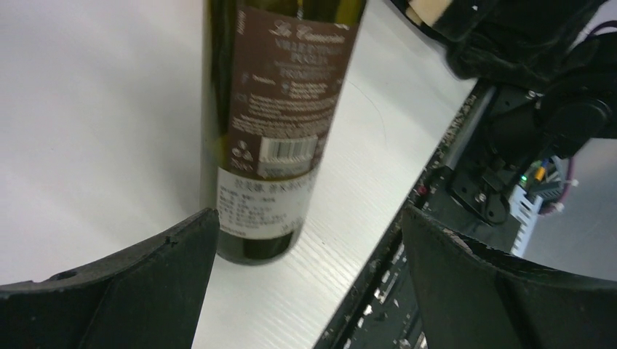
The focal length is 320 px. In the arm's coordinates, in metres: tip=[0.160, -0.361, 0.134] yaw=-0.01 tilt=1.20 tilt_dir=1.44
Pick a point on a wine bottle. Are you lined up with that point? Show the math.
Wine bottle: pixel (279, 41)
Spot straight below the gripper: (290, 225)
Offset right in the picture ≈ -0.025 m
Offset up in the picture ≈ 0.059 m
Picture right, in the arm's axes = (cos(yaw), sin(yaw)) = (cos(-0.01), sin(-0.01)) = (1.000, -0.010)
Picture up, in the arm's axes = (-sin(yaw), cos(yaw)) = (0.010, 1.000)
Move = offset right * picture right + offset up * picture up = -0.025 * (1.000, -0.010) + 0.059 * (0.010, 1.000) = (-0.024, 0.059) m
Goal = tip + move = (0.160, -0.361) + (-0.024, 0.059) = (0.136, -0.302) m
Distance to move = sqrt((-0.024)^2 + 0.059^2) = 0.064 m
Lined up (within 0.02 m)? 0.064 >= 0.02, so no
